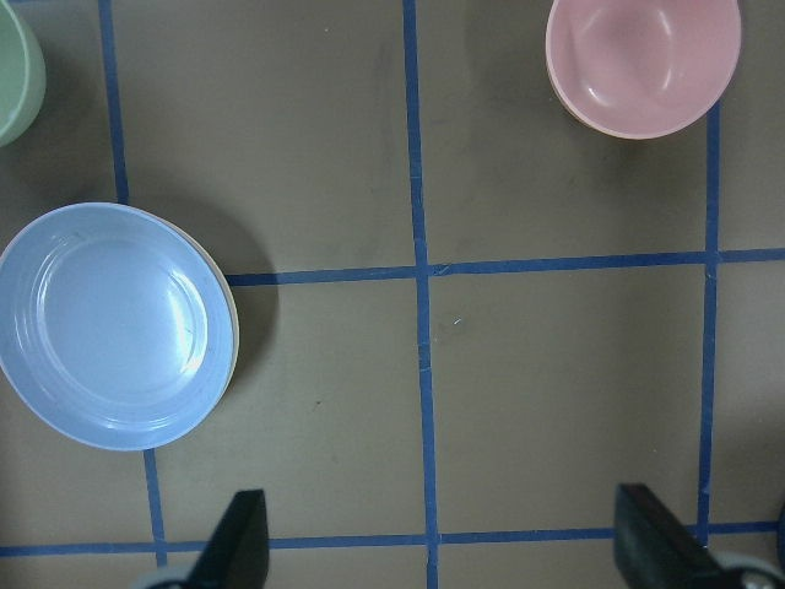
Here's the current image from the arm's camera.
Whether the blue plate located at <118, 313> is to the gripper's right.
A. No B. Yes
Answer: A. No
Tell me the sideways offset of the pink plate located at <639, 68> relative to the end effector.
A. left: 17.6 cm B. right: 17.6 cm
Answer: B. right: 17.6 cm
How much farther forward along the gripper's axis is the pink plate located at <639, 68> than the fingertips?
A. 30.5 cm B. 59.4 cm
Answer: A. 30.5 cm
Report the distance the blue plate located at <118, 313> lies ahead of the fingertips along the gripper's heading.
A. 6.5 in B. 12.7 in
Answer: B. 12.7 in
